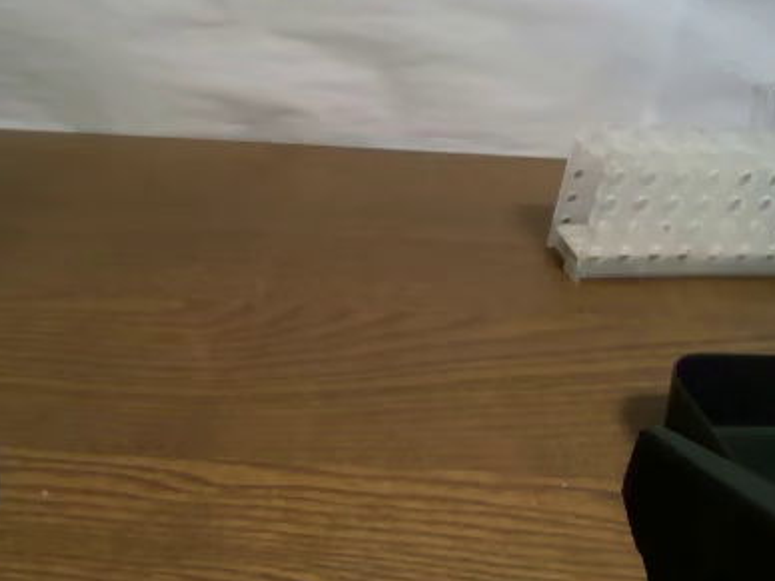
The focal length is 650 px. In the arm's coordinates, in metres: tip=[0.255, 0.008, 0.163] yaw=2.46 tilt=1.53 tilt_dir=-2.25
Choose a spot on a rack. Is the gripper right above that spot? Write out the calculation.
Rack: at (702, 206)
Spot straight below the gripper: below the image
Gap right in the image ~ 0.250 m
Gap up in the image ~ 0.338 m
Image right, in the arm's axes = (cos(yaw), sin(yaw)) = (cos(2.46), sin(2.46)) = (-0.777, 0.630)
Image up, in the arm's axes = (-sin(yaw), cos(yaw)) = (-0.630, -0.777)
Move = gap right * image right + gap up * image up = 0.250 * (-0.777, 0.630) + 0.338 * (-0.630, -0.777) = (-0.407, -0.105) m
New position = tip + move = (0.255, 0.008) + (-0.407, -0.105) = (-0.152, -0.097) m
Length of the move = sqrt((-0.407)**2 + (-0.105)**2) = 0.420 m
Lined up (within 0.02 m)? 0.420 >= 0.02, so no
